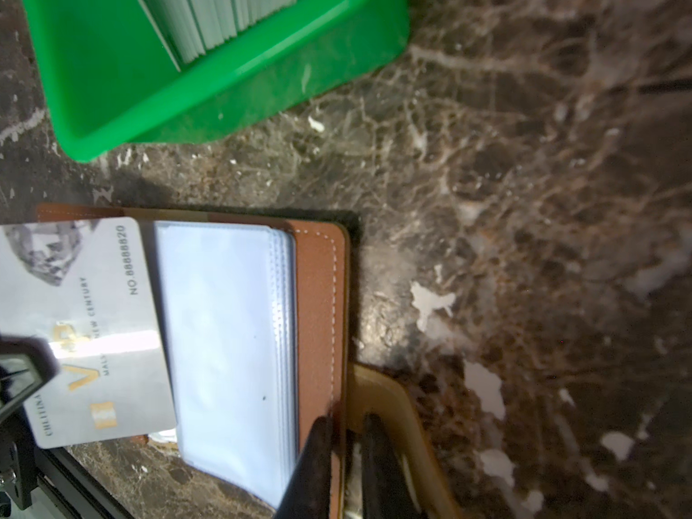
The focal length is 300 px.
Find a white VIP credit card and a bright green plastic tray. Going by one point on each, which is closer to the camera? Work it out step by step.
White VIP credit card: at (63, 273), depth ≈ 10.9 cm
Bright green plastic tray: at (120, 97), depth ≈ 8.9 cm
Compare the depths: 8.9 < 10.9
Answer: bright green plastic tray
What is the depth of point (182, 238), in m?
0.11
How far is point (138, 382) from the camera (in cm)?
12.1
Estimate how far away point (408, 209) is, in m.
0.08
